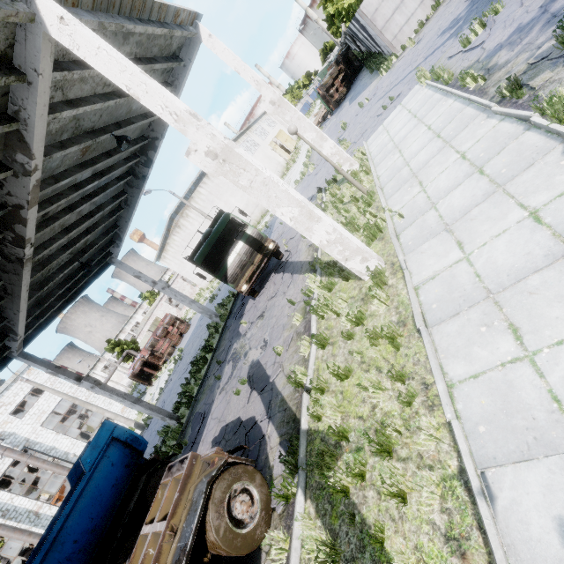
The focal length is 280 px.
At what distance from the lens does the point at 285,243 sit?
15859 mm

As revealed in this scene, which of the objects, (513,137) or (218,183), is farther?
(218,183)

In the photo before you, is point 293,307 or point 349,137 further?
point 349,137

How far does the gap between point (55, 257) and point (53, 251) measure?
0.28 metres

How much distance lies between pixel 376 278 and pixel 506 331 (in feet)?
9.62

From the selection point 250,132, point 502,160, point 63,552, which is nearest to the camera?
point 502,160

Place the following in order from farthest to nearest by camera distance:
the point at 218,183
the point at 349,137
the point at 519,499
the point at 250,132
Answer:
the point at 250,132, the point at 218,183, the point at 349,137, the point at 519,499

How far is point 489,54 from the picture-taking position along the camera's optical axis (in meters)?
8.00

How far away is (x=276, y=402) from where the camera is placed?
7305 mm

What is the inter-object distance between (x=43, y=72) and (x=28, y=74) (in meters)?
0.25

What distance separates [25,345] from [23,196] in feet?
31.0

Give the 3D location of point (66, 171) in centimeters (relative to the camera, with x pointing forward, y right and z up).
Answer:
(877, -670, 344)

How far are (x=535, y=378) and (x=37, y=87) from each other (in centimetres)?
886

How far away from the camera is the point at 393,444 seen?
391 cm

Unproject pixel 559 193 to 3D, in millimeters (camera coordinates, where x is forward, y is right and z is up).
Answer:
(3961, 3893, 1244)

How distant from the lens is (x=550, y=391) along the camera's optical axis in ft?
9.41

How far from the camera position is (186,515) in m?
4.79

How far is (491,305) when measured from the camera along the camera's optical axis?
3895mm

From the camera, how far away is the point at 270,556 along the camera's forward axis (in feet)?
14.2

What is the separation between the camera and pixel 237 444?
7.69m

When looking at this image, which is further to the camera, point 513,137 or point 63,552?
point 63,552

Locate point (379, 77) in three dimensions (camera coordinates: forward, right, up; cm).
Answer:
(2014, 695, 1463)

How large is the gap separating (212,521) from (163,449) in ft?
36.8
